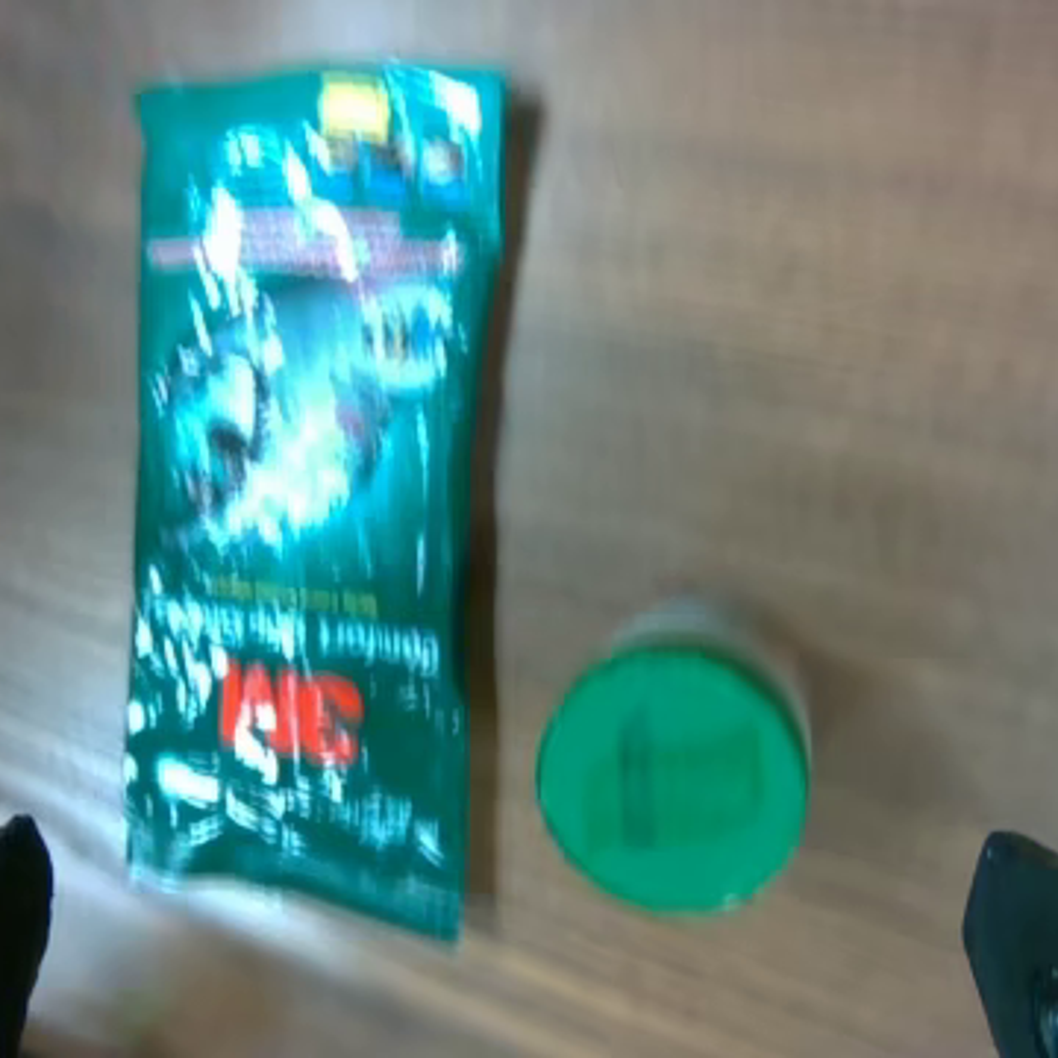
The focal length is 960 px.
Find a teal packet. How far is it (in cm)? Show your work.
Pixel: (324, 189)
Endpoints: (304, 889), (322, 72)
Size in the image = √((322 − 304)² + (889 − 72)²) = 817 px
True size ≈ 28.0 cm
Distance = focal length × true size ÷ size in the image = 960 × 28.0 ÷ 817 = 32.9 cm
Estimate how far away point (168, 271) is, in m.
0.329
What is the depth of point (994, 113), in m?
0.268
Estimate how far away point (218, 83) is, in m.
0.323
